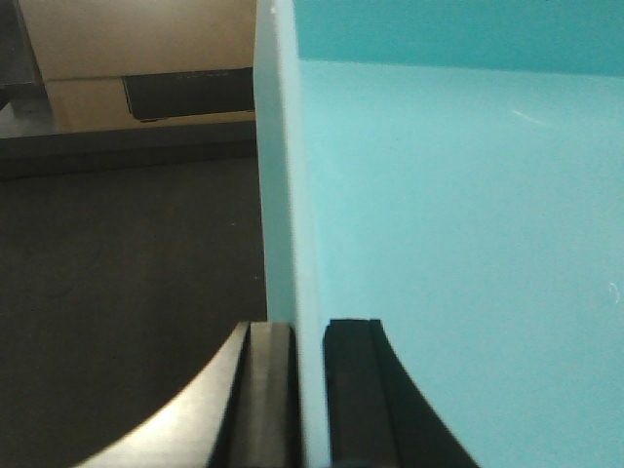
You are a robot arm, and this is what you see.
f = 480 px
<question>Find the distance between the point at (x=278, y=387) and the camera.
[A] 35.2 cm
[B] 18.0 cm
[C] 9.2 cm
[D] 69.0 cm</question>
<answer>C</answer>
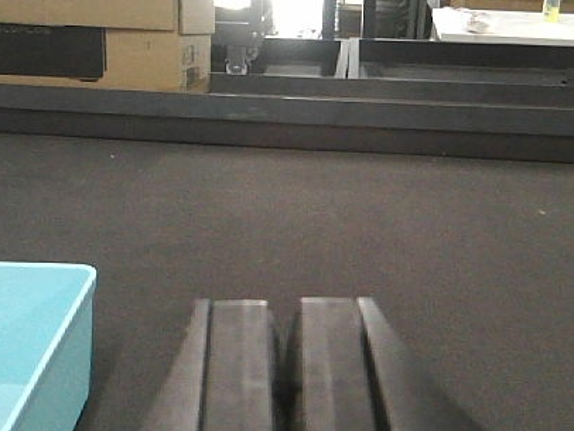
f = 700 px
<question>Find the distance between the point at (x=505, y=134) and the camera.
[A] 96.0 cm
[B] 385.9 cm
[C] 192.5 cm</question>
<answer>A</answer>
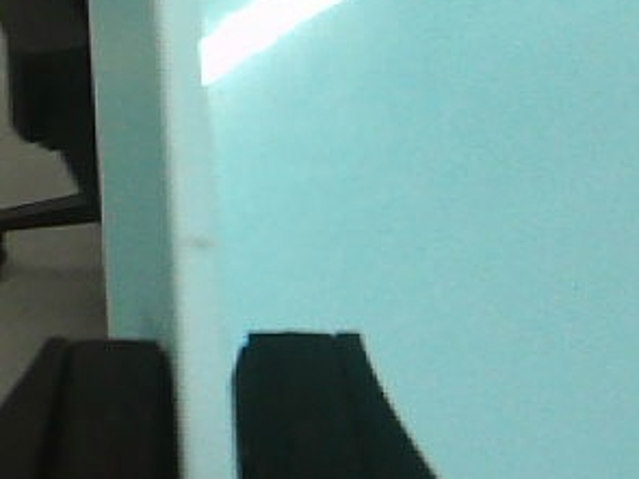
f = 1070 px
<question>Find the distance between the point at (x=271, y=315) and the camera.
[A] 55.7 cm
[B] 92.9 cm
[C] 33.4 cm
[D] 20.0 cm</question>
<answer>D</answer>
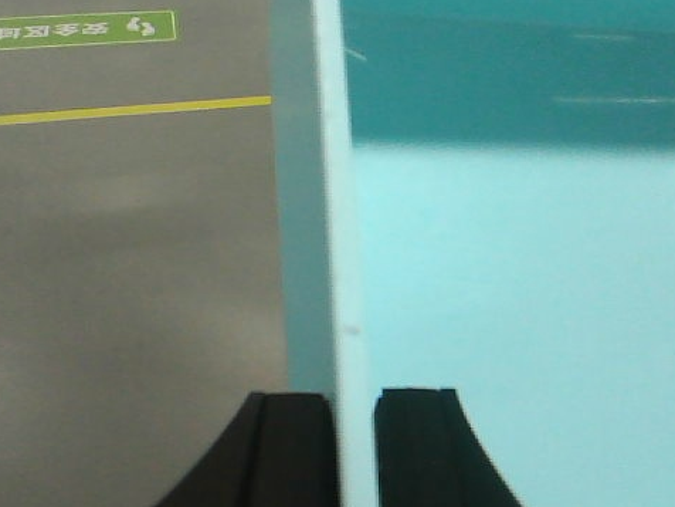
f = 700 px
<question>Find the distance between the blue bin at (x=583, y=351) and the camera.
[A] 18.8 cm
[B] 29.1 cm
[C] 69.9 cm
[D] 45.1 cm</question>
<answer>A</answer>
